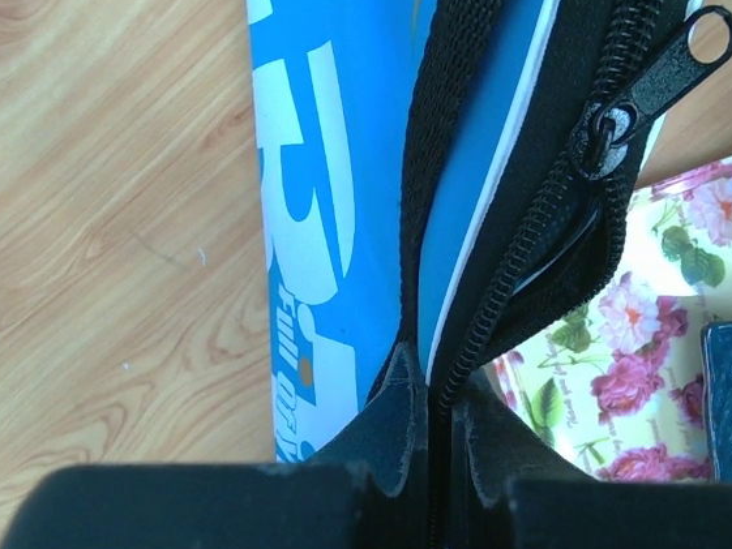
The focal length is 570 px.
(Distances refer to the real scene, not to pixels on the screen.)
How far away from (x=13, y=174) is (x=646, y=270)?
0.286 metres

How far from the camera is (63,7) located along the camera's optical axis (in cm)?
25.6

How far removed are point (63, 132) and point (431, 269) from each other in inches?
8.70

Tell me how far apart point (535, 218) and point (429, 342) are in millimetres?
31

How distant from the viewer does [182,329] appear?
0.900 feet

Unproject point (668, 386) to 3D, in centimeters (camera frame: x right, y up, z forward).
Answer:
(14.8, -5.5, 25.5)

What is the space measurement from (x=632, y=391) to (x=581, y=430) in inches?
1.23

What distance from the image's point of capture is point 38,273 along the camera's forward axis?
0.276 m

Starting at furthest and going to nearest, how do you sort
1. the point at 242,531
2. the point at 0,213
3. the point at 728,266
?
1. the point at 0,213
2. the point at 728,266
3. the point at 242,531

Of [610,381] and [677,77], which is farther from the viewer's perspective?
[610,381]

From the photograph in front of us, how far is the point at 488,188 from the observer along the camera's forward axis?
88 mm

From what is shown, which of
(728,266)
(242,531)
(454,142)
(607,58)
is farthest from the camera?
(728,266)

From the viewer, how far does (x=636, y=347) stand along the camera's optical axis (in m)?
0.253

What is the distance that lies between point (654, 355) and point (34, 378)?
0.293 metres

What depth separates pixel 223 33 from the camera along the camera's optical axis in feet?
0.825

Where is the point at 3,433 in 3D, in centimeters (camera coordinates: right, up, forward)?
(-17.0, -7.6, 29.0)

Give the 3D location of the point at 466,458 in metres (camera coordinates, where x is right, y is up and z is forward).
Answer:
(0.014, -0.025, 0.076)

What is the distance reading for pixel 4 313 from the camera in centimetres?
28.0

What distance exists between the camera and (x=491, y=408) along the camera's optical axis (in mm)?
97

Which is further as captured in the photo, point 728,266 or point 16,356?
point 16,356

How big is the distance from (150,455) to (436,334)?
0.760 feet

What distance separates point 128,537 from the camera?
1.27 inches

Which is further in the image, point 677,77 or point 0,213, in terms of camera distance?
point 0,213
